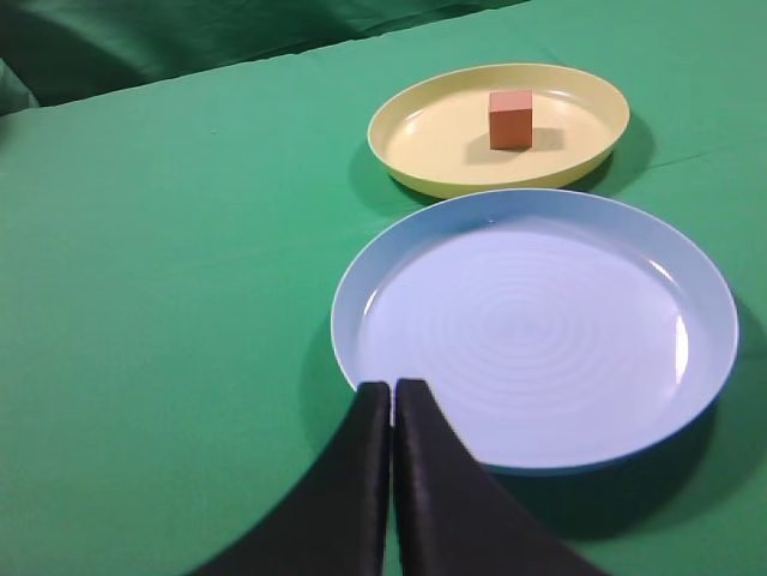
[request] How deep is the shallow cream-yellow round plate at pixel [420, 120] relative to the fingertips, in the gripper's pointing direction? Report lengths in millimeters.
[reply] 426 millimeters or so.
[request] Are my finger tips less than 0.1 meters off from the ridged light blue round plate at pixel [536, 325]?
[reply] No.
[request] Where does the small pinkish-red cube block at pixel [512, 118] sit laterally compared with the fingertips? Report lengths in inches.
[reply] Around 3.7 inches right.
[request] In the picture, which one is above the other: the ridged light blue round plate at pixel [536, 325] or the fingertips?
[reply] The ridged light blue round plate at pixel [536, 325] appears above the fingertips in the picture.
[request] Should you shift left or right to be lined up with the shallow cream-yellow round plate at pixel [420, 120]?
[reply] Should be right.
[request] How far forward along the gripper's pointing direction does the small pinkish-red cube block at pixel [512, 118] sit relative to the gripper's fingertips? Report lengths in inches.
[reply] 14.2 inches ahead.
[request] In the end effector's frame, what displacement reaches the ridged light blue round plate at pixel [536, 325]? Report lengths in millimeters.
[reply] It's 78 millimeters right, 70 millimeters down and 184 millimeters forward.
